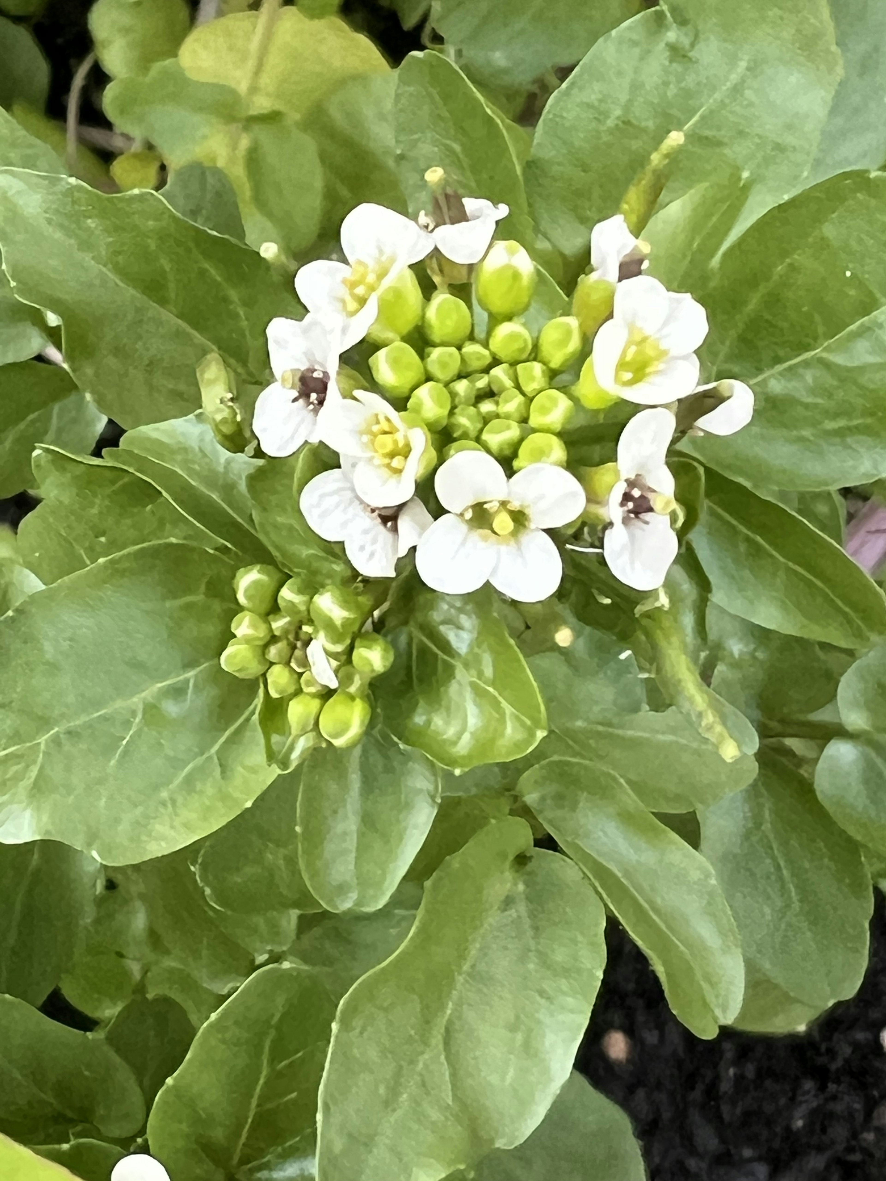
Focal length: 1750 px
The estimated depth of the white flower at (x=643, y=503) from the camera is 7.0 cm.
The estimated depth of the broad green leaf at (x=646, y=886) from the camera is 8.0 cm.
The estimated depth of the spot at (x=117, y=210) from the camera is 7.7 cm.
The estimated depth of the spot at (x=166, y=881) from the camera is 9.8 cm.
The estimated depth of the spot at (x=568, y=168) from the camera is 8.3 cm.
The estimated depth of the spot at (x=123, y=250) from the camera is 7.8 cm.
